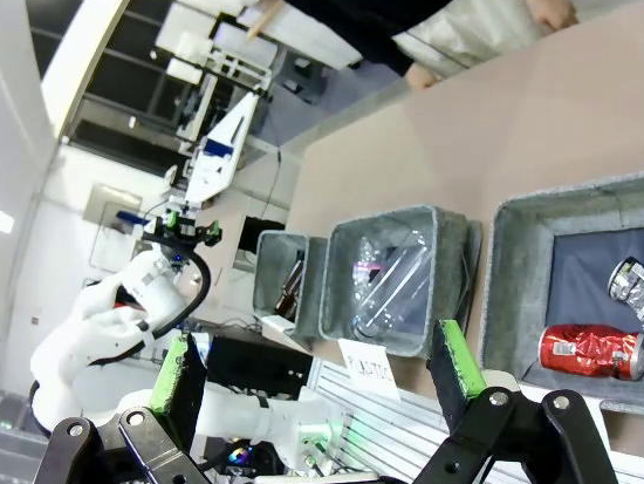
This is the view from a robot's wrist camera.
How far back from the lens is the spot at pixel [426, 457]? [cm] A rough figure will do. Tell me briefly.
The camera sees the spot at pixel [426, 457] at a depth of 75 centimetres.

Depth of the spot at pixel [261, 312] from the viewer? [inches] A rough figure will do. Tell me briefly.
In camera coordinates, the spot at pixel [261, 312] has a depth of 42 inches.

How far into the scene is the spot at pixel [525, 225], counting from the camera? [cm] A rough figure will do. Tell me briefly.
In camera coordinates, the spot at pixel [525, 225] has a depth of 51 centimetres.

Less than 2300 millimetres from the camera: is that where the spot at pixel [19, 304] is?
nope

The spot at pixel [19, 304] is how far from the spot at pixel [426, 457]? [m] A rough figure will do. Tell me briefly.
Between the spot at pixel [426, 457] and the spot at pixel [19, 304], the distance is 5.51 metres.

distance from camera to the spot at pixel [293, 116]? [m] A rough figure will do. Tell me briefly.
The distance from the camera to the spot at pixel [293, 116] is 4.23 metres.

